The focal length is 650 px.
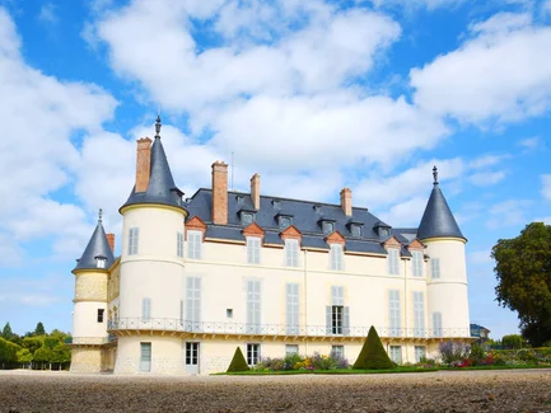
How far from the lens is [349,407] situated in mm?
7421

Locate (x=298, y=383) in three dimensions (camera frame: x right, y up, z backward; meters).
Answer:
(0.53, -4.11, -15.04)

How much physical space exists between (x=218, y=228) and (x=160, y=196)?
390 cm

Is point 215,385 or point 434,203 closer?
point 215,385

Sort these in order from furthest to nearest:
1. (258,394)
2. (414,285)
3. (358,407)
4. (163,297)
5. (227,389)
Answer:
1. (414,285)
2. (163,297)
3. (227,389)
4. (258,394)
5. (358,407)

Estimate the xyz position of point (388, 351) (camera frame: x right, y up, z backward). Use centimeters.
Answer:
(642, -823, -3695)

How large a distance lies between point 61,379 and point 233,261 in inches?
629

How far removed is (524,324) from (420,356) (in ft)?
35.3

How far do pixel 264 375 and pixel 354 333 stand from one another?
13.0m

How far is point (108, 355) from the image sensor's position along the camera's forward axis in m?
36.8

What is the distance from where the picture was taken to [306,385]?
13601 mm

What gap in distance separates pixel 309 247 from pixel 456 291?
9.16m

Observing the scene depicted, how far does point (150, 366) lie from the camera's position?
30500 mm

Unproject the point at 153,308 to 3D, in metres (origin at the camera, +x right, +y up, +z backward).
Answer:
(-5.83, -4.86, -30.83)

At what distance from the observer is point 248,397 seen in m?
9.80

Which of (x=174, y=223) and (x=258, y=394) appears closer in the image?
(x=258, y=394)

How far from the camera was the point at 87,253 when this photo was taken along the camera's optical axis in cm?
3866

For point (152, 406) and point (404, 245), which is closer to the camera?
point (152, 406)

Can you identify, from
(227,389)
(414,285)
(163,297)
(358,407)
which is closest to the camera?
(358,407)

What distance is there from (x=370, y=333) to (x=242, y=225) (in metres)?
10.6

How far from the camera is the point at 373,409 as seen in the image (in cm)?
698

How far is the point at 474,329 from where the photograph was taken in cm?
6984

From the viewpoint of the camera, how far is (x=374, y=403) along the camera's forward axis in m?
7.93
